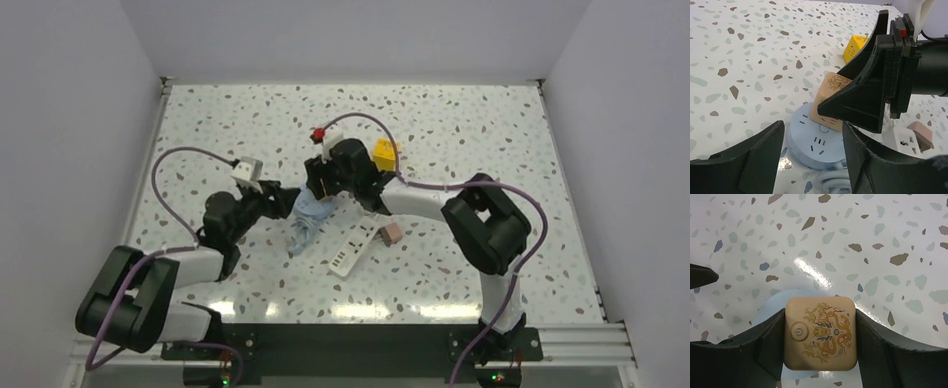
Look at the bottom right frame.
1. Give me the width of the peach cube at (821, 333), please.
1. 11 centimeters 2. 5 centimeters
2
